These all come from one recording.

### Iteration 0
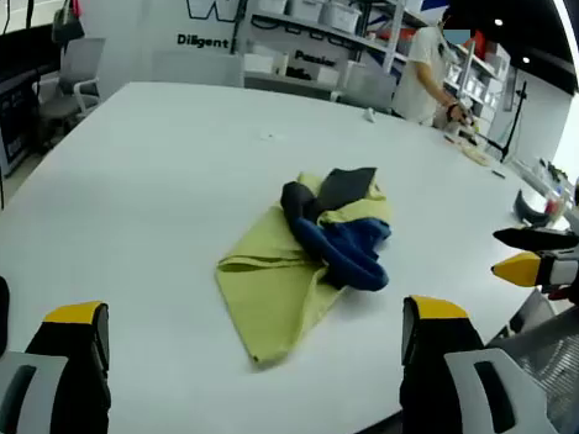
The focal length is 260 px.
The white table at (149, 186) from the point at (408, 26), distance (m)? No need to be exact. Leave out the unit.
3.64
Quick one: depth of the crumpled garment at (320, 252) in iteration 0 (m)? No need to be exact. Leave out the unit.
0.28

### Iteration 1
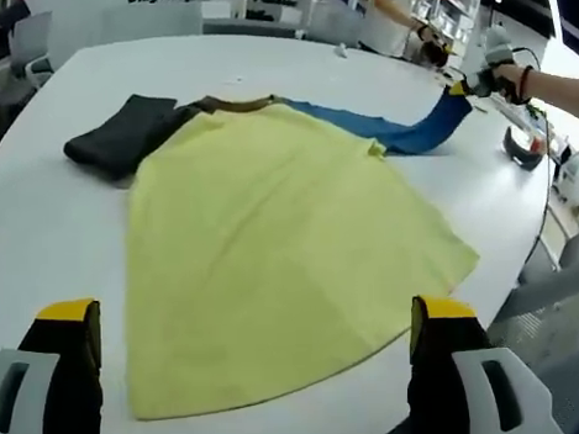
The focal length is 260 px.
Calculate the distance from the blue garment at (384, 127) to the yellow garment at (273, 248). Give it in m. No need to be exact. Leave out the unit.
0.37
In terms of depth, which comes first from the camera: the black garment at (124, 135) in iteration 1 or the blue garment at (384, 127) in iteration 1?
black garment
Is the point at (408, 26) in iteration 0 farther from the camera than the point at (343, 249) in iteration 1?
yes
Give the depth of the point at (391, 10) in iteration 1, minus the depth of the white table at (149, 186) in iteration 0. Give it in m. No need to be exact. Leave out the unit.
0.67
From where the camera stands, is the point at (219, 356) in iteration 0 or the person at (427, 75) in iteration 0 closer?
point at (219, 356) in iteration 0
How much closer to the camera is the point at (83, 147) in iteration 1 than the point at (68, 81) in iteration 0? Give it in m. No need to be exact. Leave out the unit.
1.05
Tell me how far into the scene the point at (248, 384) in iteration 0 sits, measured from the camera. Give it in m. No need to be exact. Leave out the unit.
0.18
